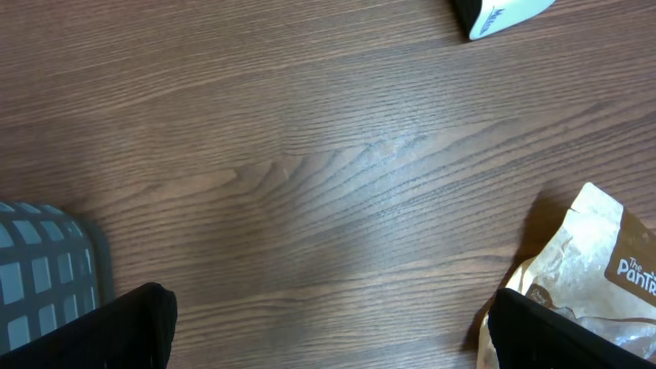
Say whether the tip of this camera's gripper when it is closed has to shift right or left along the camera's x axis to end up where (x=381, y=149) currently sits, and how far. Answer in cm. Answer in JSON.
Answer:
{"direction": "right", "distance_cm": 5.2}

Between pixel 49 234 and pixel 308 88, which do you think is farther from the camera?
pixel 308 88

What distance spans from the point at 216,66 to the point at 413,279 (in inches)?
11.13

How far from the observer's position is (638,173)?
0.323 m

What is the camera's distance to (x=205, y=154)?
323 mm

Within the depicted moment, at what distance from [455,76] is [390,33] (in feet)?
0.254

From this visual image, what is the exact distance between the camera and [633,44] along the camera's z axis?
0.328 m

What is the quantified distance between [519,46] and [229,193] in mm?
320

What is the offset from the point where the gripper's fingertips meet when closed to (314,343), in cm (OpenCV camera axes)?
(-1.3, 11.8, 22.1)

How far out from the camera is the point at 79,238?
0.265m

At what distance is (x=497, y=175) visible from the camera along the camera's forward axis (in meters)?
0.323

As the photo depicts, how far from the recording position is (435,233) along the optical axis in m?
0.321

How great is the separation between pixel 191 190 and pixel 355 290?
185 millimetres

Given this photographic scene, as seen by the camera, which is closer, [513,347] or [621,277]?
[513,347]

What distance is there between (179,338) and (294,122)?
0.235 m

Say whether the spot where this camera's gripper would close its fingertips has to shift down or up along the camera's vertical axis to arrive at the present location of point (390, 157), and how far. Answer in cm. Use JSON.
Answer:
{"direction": "up", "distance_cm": 6.1}

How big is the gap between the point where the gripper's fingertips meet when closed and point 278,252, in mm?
231

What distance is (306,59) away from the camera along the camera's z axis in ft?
1.073

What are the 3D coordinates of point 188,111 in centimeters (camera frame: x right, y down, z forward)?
(-13.8, -7.2, 32.5)

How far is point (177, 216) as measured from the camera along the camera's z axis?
320mm

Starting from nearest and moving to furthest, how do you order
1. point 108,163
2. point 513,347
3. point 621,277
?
point 513,347 → point 621,277 → point 108,163

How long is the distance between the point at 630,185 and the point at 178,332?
0.461 metres

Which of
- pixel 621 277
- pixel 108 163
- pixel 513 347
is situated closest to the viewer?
pixel 513 347

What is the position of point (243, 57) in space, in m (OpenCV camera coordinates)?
(-0.084, -0.126, 0.327)

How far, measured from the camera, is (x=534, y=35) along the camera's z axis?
12.93 inches

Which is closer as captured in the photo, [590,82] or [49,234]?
[49,234]

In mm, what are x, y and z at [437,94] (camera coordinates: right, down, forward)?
(106, -89, 326)
